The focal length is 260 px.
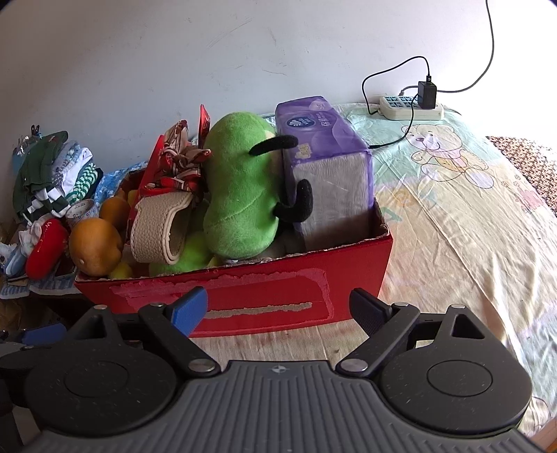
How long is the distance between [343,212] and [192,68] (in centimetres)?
57.5

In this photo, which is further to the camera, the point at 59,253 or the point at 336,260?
the point at 59,253

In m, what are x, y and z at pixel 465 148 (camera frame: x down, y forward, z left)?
(-0.166, 0.431, -0.390)

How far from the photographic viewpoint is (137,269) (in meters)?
0.208

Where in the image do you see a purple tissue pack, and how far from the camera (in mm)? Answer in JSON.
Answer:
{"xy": [324, 153], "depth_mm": 159}

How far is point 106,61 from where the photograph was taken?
46.2 centimetres

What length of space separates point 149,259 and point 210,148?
0.299 feet

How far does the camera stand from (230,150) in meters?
0.172

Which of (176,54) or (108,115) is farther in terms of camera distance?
(108,115)

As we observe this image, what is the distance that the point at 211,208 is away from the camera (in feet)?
0.550

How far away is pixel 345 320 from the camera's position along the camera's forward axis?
0.252 metres

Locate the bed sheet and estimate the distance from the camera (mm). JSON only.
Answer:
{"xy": [470, 209], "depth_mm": 323}

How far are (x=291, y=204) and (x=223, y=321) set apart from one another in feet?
0.437

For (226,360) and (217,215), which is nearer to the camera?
(217,215)

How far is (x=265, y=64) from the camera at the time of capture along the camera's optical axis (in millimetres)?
537

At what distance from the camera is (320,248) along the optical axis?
20.0cm

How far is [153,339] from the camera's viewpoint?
6.8cm

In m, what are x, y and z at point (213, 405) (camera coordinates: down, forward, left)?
(0.037, 0.043, 0.014)
